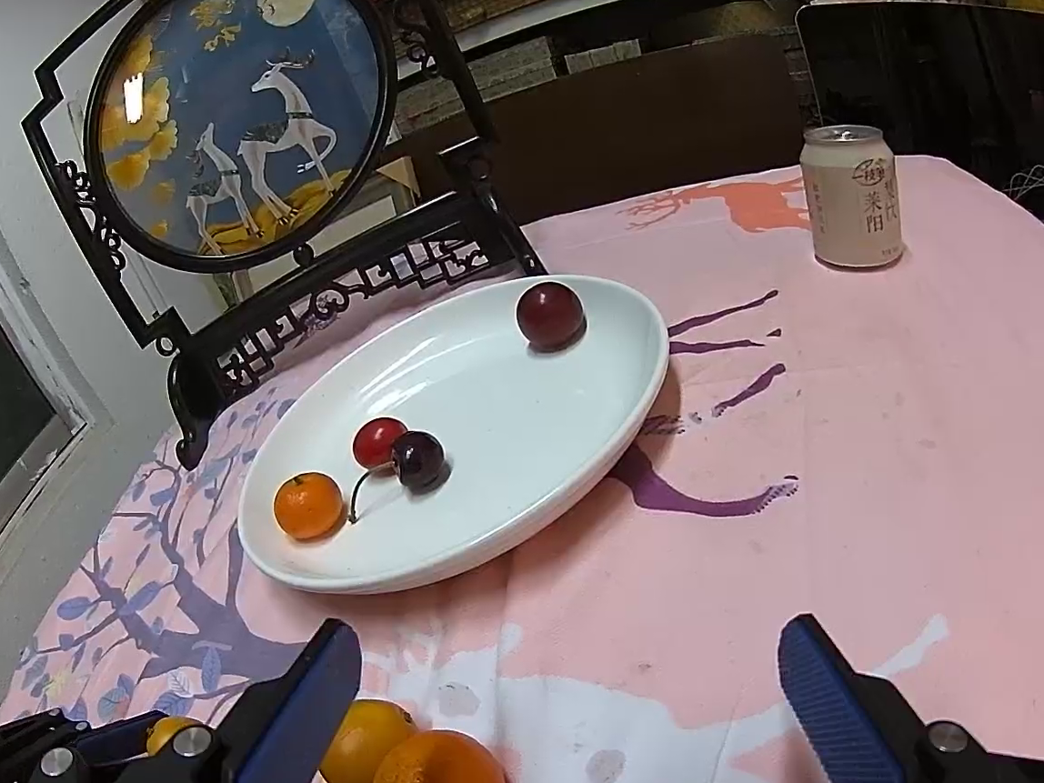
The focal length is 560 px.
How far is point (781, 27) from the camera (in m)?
0.776
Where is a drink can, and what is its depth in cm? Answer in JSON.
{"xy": [852, 197], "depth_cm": 28.8}
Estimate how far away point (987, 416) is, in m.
0.198
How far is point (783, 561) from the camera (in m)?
0.191
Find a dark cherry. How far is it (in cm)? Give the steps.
Location: (418, 461)
Edge pixels: (408, 431), (429, 492)
Size in pixels = √((429 - 408)² + (492 - 431)²) = 65 px
Physical size ≈ 3.3 cm
Depth = focal length × physical size / size in pixels = 560 × 3.3 / 65 = 28.4 cm
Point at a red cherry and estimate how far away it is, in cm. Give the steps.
Location: (379, 441)
Edge pixels: (364, 468), (387, 417)
Size in pixels = √((387 - 364)² + (468 - 417)²) = 56 px
Physical size ≈ 3.0 cm
Depth = focal length × physical size / size in pixels = 560 × 3.0 / 56 = 30.0 cm
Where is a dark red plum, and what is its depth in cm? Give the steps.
Location: (550, 316)
Edge pixels: (533, 285), (568, 347)
Size in pixels = √((568 - 533)² + (347 - 285)²) = 71 px
Physical size ≈ 4.4 cm
Depth = focal length × physical size / size in pixels = 560 × 4.4 / 71 = 34.7 cm
